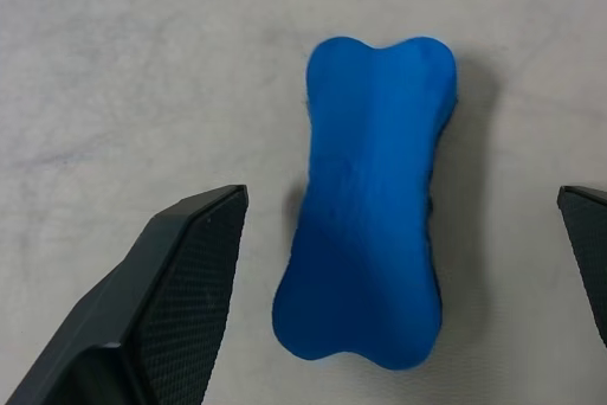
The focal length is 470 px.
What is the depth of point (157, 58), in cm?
13.1
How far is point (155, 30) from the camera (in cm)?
13.3
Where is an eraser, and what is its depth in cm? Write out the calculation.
Location: (369, 199)
Opposite edges: (352, 352), (389, 46)
Apparent size = √((389 − 352)² + (352 − 46)²) = 308 px
Real size ≈ 6.7 cm
Depth = focal length × real size / apparent size = 470 × 6.7 / 308 = 10.2 cm
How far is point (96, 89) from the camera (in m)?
0.131
